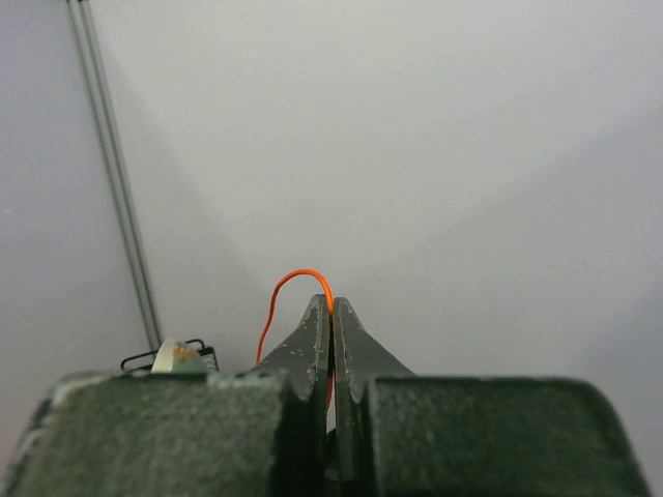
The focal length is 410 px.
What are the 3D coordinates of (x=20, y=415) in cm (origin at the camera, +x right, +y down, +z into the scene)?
(-61.0, 31.5, 77.6)

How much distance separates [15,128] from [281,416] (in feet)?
2.970

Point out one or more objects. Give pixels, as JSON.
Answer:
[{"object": "orange cable", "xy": [295, 273]}]

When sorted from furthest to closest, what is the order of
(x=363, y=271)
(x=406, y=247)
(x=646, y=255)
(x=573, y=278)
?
(x=363, y=271), (x=406, y=247), (x=573, y=278), (x=646, y=255)

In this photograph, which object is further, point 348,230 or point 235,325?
point 235,325

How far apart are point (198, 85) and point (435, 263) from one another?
1.724 feet

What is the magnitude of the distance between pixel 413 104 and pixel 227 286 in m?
0.535

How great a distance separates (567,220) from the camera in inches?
22.16

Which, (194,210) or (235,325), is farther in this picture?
(235,325)

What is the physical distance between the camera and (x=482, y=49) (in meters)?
0.536

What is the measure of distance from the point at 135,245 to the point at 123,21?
462 mm

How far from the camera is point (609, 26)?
47.5cm

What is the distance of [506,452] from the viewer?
0.098 ft

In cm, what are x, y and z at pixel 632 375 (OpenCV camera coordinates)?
(44.6, 18.4, 60.2)

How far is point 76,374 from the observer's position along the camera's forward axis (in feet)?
2.846

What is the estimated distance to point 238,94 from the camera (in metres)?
0.704

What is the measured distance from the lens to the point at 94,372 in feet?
2.978

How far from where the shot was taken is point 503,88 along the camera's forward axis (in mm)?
541
